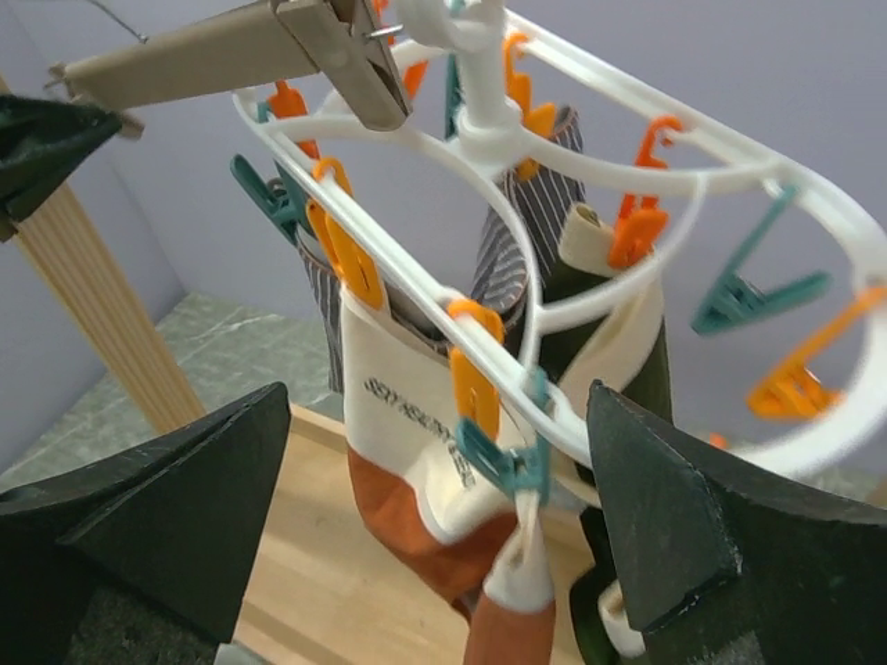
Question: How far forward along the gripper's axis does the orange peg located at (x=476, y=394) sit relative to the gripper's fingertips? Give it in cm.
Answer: approx. 3 centimetres

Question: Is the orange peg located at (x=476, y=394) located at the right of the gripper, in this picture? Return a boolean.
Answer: true

